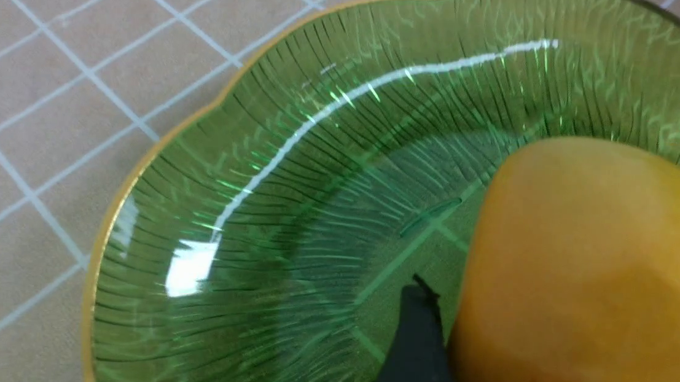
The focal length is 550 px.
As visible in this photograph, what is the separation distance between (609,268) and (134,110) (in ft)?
0.713

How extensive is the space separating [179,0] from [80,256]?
5.90 inches

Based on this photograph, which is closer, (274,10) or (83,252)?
(83,252)

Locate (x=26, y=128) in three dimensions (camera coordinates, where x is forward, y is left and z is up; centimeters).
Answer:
(25.0, 13.8, 2.8)

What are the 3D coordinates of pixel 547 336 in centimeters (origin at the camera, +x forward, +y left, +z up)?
(8.8, -3.3, -2.3)

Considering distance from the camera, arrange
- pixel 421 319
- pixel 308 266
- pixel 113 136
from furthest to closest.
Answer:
1. pixel 113 136
2. pixel 308 266
3. pixel 421 319

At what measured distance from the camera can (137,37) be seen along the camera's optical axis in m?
0.281

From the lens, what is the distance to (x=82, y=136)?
246mm

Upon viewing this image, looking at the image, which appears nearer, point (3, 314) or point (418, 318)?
point (418, 318)

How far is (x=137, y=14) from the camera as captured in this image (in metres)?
0.290

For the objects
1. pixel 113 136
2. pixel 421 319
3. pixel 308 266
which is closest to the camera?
pixel 421 319

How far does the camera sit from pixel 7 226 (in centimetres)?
22.2

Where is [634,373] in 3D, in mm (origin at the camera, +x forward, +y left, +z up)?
(83, -44, -27)

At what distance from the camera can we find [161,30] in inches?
11.09

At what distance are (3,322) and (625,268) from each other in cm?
20.0

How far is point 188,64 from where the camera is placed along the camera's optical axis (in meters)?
0.268

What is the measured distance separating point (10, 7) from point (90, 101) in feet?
0.298

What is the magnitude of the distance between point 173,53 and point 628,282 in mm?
238

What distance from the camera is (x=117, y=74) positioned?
26.6 cm

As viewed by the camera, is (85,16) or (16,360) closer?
(16,360)

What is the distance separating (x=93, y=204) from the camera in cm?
22.5

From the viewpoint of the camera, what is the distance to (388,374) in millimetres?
86

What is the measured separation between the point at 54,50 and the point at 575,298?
0.273 m
